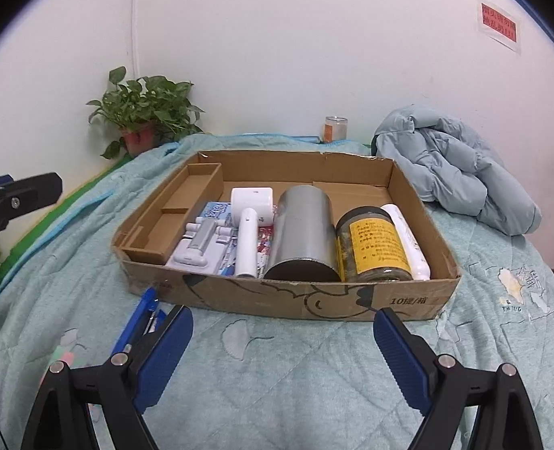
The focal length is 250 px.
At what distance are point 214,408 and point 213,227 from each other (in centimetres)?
23.6

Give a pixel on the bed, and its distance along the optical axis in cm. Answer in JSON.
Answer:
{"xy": [280, 382], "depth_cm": 20.9}

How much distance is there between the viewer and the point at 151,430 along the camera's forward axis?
0.16 meters

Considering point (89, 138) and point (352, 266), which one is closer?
point (352, 266)

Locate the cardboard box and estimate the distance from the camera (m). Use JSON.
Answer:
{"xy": [401, 302], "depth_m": 0.220}

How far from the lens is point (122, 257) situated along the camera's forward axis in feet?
0.84

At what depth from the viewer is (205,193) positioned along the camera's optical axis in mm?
418

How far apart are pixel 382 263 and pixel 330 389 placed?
0.14m

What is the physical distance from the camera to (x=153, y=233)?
1.140ft

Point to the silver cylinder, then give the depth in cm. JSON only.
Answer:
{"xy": [303, 233], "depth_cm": 27.0}

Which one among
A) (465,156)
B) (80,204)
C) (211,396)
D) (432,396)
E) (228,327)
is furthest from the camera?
(80,204)

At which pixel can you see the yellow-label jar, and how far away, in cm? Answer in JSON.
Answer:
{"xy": [373, 243], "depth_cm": 24.7}

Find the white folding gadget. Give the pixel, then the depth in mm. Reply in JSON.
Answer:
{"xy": [200, 243], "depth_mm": 313}

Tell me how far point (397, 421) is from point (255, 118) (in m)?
1.02

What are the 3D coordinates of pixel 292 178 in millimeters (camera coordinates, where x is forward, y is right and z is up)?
(543, 33, 103)

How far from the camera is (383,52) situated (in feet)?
2.30

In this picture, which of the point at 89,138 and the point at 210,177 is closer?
the point at 210,177

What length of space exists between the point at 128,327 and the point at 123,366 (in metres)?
0.18

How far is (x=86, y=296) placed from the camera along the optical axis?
0.29m

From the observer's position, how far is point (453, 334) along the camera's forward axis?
0.738 ft

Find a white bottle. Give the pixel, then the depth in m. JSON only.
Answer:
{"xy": [409, 241], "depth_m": 0.291}

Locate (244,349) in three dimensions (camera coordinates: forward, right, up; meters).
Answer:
(0.242, -0.035, -0.133)

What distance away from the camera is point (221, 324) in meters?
0.26
